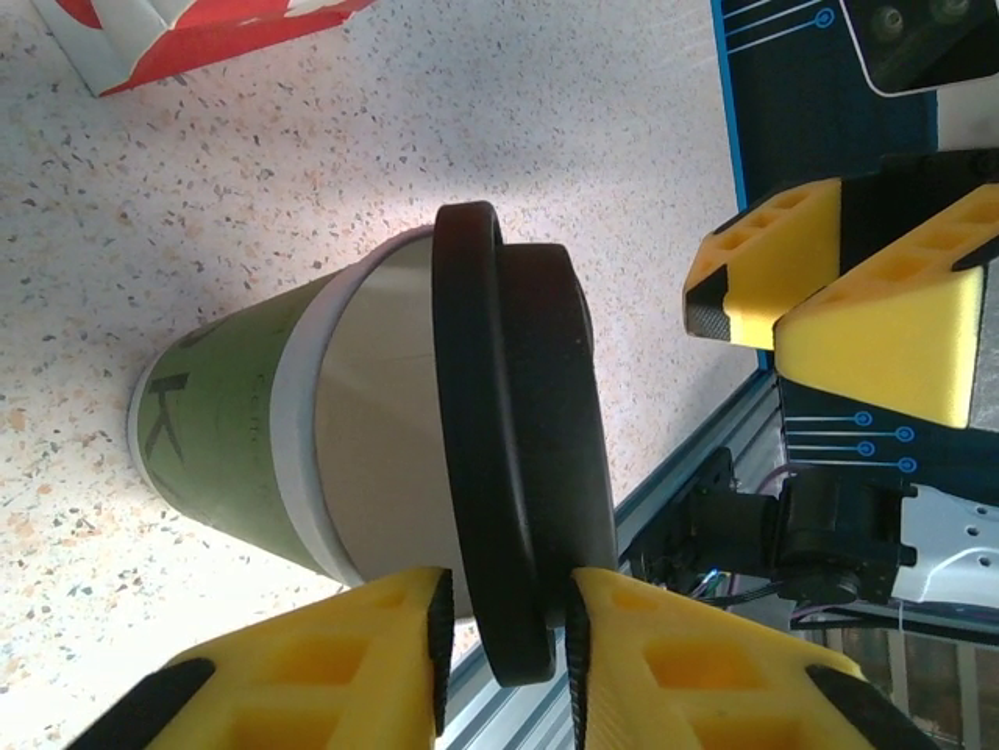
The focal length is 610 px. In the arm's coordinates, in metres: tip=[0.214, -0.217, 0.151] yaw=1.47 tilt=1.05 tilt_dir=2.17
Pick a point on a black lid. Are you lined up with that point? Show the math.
Black lid: at (511, 316)
Where the gripper would land if it went straight down: (507, 597)
Error right in the image ≈ -0.009 m
Error up in the image ≈ 0.041 m
Image right, in the arm's axes = (cos(yaw), sin(yaw)) = (cos(1.47), sin(1.47)) = (0.101, 0.995)
Image up, in the arm's axes = (-sin(yaw), cos(yaw)) = (-0.995, 0.101)
Move = error right × image right + error up × image up = -0.009 × (0.101, 0.995) + 0.041 × (-0.995, 0.101) = (-0.042, -0.005) m
New position = tip + move = (0.214, -0.217) + (-0.042, -0.005) = (0.172, -0.222) m
Distance to move = √((-0.042)² + (-0.005)²) = 0.042 m
Lined up (within 0.02 m)? 0.042 ≥ 0.02, so no
